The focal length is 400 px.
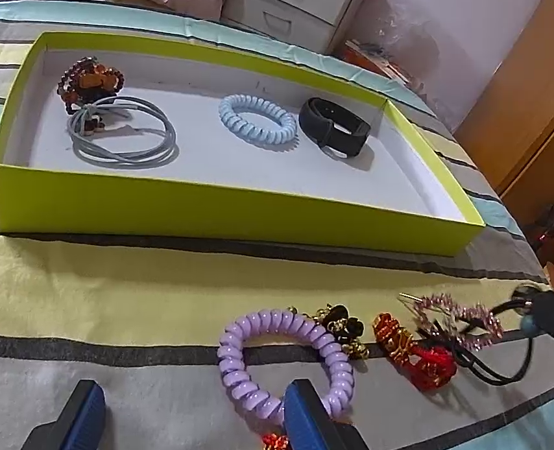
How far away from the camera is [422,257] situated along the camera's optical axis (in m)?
0.24

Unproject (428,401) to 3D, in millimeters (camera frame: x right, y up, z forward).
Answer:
(76, -80, 168)

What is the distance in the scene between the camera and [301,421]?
9.8cm

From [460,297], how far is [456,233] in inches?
1.61

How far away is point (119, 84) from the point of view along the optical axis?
209mm

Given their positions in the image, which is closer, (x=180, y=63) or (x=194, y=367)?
(x=194, y=367)

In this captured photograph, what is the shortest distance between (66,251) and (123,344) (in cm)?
4.5

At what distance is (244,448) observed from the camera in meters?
0.12

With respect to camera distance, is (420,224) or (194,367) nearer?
(194,367)

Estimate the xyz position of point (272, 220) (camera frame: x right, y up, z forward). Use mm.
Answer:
(-2, 2, 176)

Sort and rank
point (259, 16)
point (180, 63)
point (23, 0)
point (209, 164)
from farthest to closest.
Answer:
point (259, 16)
point (23, 0)
point (180, 63)
point (209, 164)

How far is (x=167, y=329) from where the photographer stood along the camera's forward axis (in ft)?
0.45

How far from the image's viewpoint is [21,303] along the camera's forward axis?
0.381 ft

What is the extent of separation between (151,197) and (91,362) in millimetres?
64

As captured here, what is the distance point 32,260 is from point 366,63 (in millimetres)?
1533

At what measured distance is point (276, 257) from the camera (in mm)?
187

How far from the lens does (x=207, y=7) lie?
114.3 centimetres

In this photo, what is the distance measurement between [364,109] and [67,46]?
0.24 metres

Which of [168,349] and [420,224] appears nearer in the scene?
[168,349]

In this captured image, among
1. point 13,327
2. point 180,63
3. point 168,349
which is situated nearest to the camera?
point 13,327

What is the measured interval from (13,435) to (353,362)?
13.7 cm

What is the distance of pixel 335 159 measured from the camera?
27.5 centimetres

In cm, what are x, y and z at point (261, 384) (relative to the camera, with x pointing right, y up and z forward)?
(-0.4, -5.9, 13.9)
